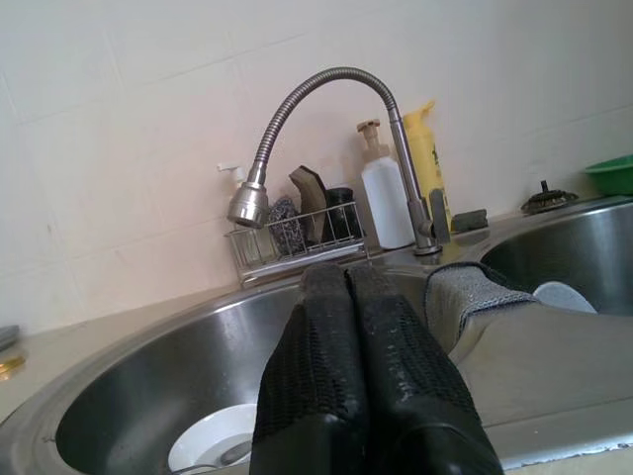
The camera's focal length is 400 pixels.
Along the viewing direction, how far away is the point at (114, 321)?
24.9 in.
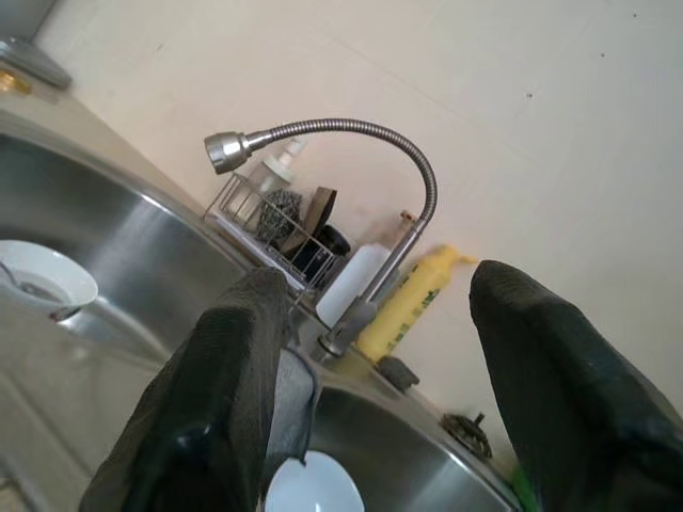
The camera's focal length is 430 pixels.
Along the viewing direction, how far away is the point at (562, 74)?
22.9 in.
